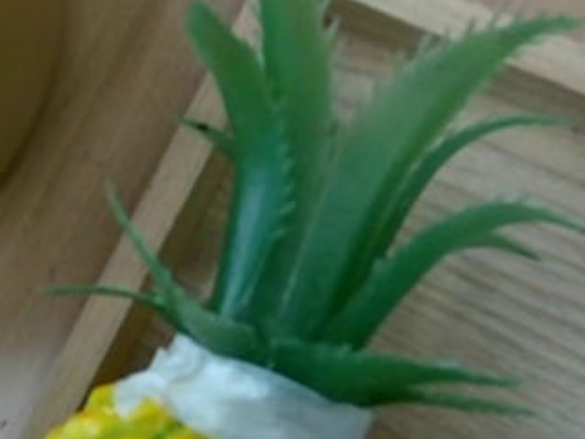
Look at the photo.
### How far off is the spot at pixel (515, 434) from whoever took this picture?
approx. 13.3 cm

### I want to know how far the spot at pixel (79, 182) is from the camera.
approx. 16.2 cm

### Say which is more distant from the camera: the spot at pixel (46, 227) or the spot at pixel (204, 340).
the spot at pixel (46, 227)

### whether the spot at pixel (169, 227) is farther from the viewer than the spot at pixel (138, 42)
Reply YES or NO.
NO

### How far does the spot at pixel (578, 427) lie from the point of view of this shot?
approx. 13.3 cm

### How far are the spot at pixel (138, 42) and the spot at pixel (515, 434) from each other?
approx. 11.9 cm

### Calculate the distance from the spot at pixel (204, 340) to the spot at pixel (169, 227).
approx. 3.7 cm

